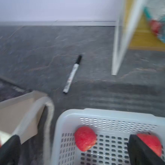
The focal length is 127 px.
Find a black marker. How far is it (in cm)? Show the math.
Position in the image: (72, 73)
Opposite edges: (64, 93), (81, 54)
Span in pixels = √((81 − 64)² + (93 − 54)²) = 43 px
Physical span ≈ 14.0 cm
Distance = focal length × physical span / span in pixels = 127 × 14.0 / 43 = 41.3 cm
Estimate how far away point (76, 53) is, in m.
0.466
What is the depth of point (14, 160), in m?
0.089
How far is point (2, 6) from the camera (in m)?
0.536
